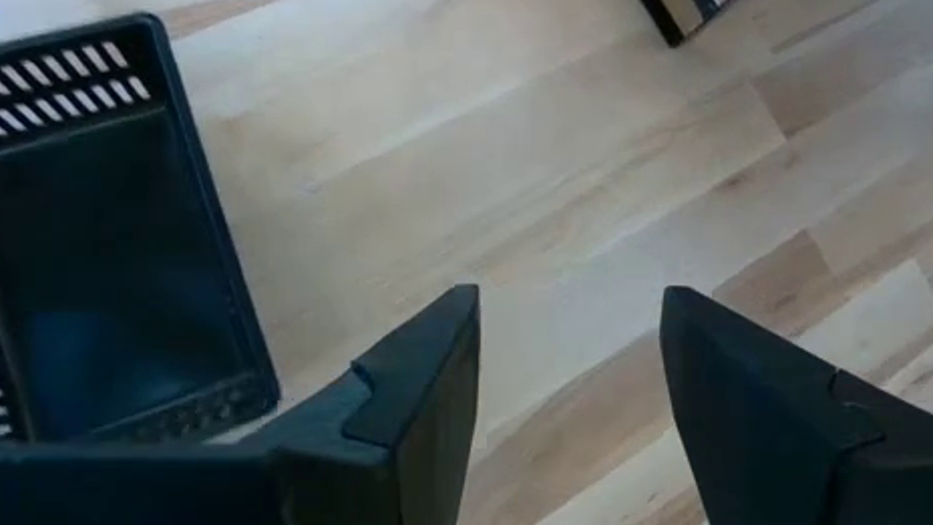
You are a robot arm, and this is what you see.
What is the lateral distance, with direction, from the gripper tips to the loose black basket seen at 57,260? Tell me briefly. -> Close to 0.204 metres to the left.
Question for the scene: gripper goes 0.3 metres ahead in its facing direction — is the loose black basket seen at 57,260 still beyond it? (Y/N) -> N
